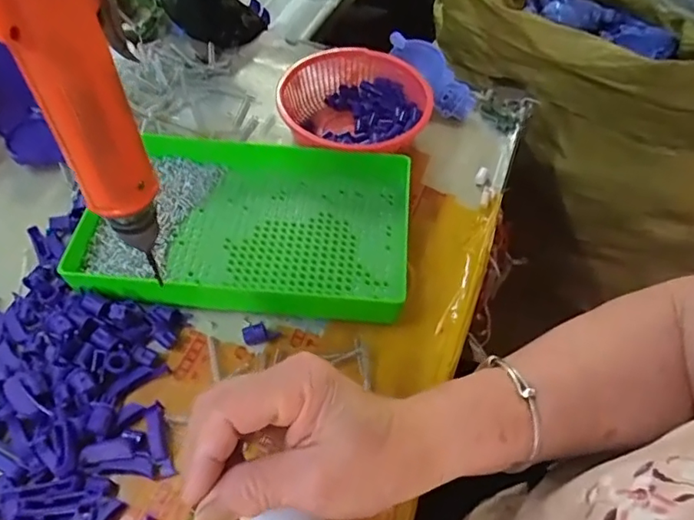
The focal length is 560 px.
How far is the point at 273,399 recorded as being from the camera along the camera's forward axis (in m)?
0.259

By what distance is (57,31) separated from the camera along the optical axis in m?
0.197

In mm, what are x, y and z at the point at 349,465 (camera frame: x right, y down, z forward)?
(1, 96, 264)

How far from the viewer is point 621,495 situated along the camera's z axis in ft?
0.784

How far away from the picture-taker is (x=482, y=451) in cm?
29.3

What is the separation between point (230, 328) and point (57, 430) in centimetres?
12.6

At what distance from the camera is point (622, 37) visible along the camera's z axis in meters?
0.737

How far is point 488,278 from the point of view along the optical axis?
65.6 centimetres

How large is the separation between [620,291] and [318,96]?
441 mm

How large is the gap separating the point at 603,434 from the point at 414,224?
0.692 feet

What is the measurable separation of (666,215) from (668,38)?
0.283 meters

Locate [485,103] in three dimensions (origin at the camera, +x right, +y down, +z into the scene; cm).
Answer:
(13.8, -15.6, 55.7)

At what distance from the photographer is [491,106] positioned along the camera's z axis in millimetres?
559

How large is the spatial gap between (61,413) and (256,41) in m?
0.418

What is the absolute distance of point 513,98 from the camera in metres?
0.556

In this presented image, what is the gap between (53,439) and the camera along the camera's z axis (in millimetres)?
344

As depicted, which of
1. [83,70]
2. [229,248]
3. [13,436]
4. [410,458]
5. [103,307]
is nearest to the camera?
[83,70]

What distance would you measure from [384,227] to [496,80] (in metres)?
0.299

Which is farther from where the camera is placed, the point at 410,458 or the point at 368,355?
the point at 368,355

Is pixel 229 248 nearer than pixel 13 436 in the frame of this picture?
No

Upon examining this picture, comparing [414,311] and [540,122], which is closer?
[414,311]

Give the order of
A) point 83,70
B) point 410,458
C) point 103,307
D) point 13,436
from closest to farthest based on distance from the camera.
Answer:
point 83,70
point 410,458
point 13,436
point 103,307

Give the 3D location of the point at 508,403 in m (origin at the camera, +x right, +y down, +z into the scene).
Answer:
(0.089, 0.079, 0.308)
